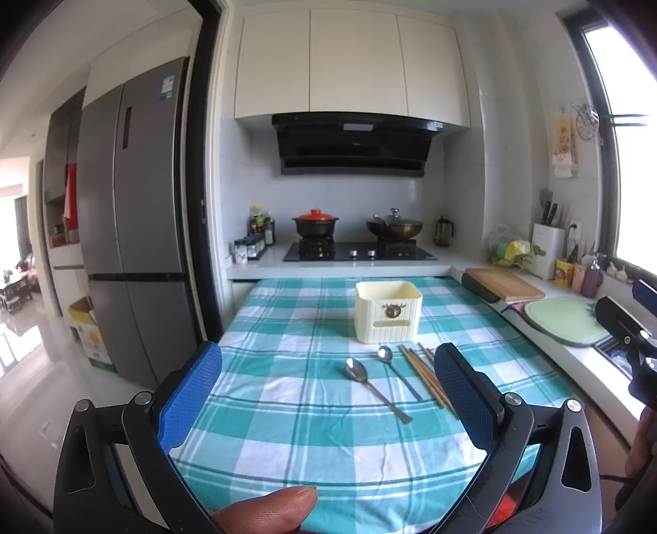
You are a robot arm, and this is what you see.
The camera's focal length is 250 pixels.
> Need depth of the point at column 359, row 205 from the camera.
1.552 m
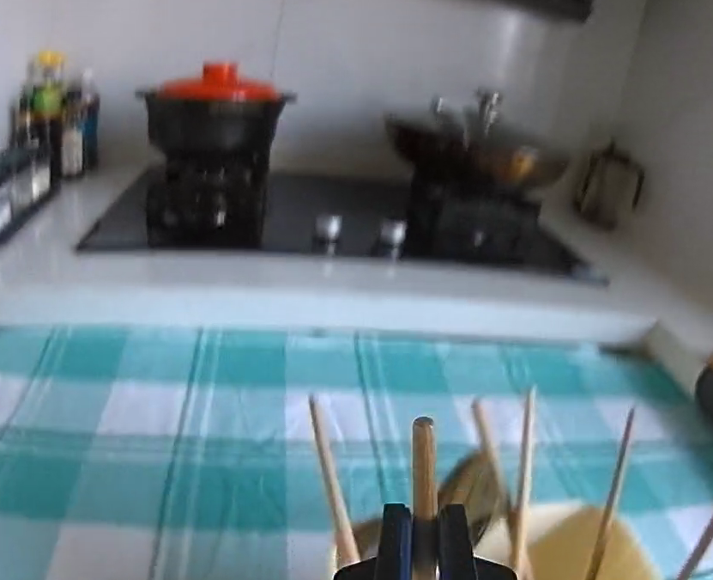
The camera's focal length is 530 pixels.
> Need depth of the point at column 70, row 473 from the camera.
0.367 m
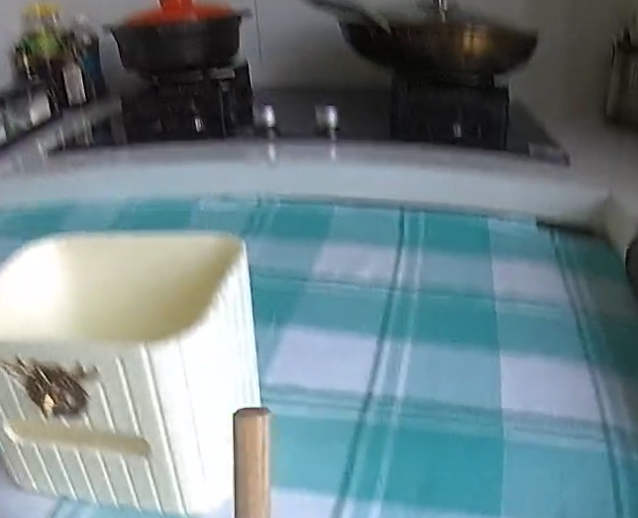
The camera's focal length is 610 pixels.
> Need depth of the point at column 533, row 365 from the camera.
0.459 m
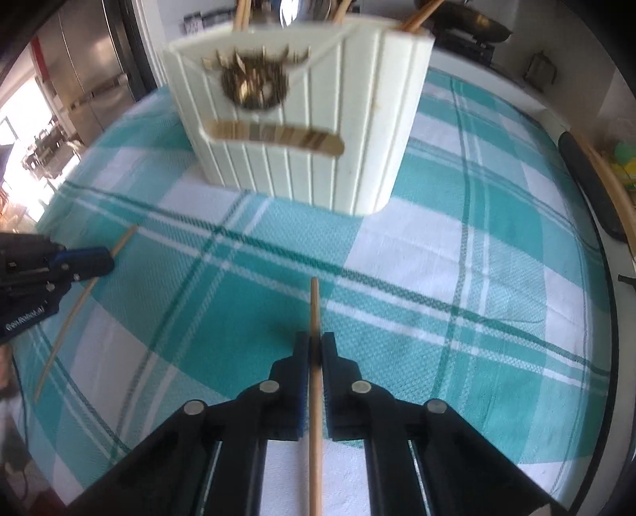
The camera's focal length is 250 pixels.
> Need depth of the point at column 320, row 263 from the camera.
0.151 m
